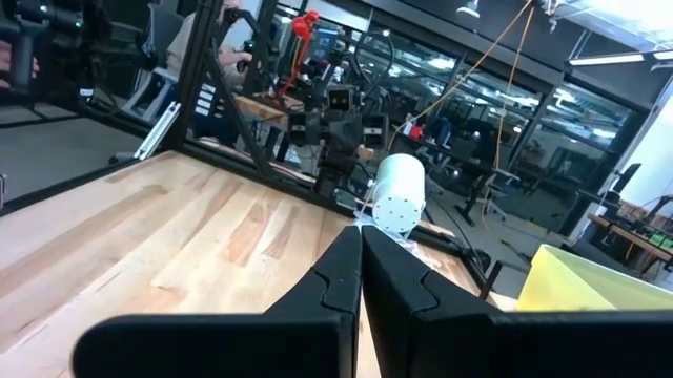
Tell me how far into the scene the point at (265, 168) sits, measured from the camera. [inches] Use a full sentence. The point at (265, 168) is at a depth of 31.1 inches.
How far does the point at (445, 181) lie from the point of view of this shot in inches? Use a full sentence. Along the camera's viewing axis, the point at (445, 181) is 180.5 inches out.
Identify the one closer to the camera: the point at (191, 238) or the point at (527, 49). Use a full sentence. Checking the point at (191, 238) against the point at (527, 49), the one with less depth is the point at (191, 238).
